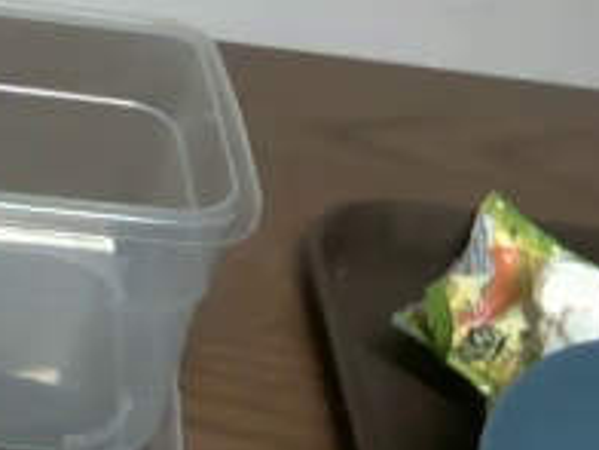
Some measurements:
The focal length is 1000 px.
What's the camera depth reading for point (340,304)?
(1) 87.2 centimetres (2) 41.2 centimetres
2

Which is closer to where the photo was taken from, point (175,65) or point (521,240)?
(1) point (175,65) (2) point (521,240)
1

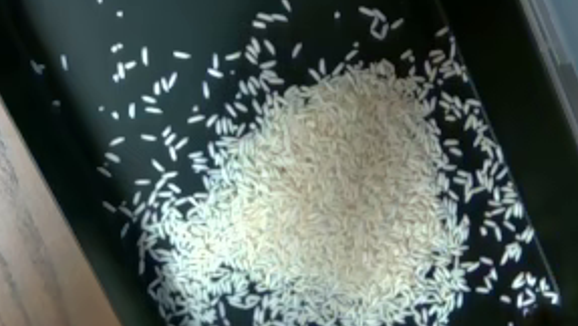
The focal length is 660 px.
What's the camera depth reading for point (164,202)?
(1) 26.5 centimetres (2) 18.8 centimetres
1

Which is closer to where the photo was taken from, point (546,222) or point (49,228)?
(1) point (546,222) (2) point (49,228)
2

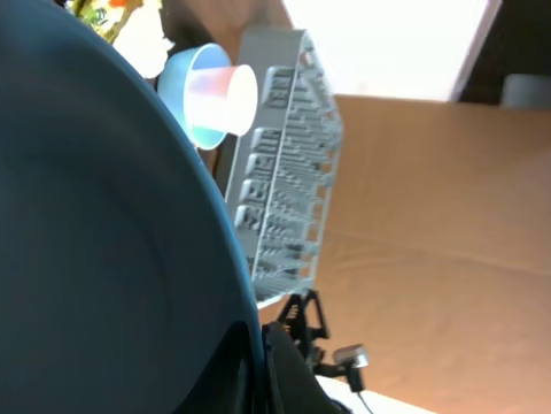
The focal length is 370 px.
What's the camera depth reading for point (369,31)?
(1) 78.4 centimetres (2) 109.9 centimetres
1

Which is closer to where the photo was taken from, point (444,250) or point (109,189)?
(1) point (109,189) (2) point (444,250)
1

